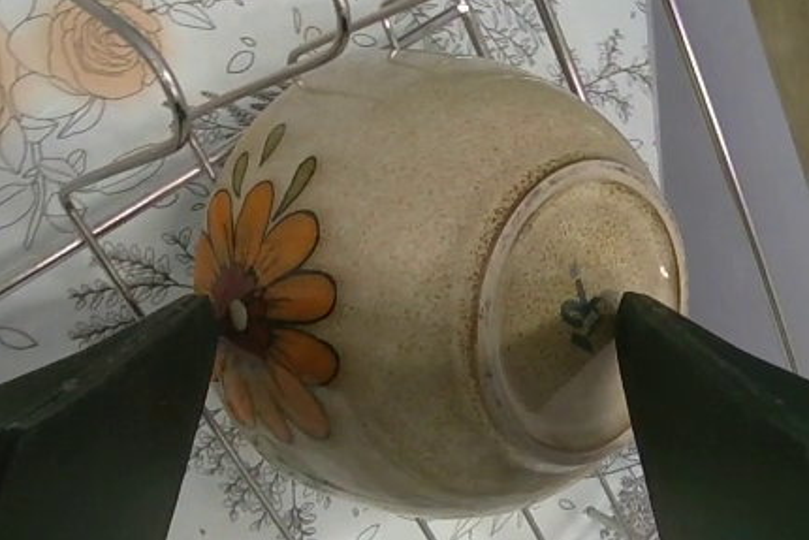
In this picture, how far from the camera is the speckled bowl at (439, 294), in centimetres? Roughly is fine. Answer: roughly 12 cm
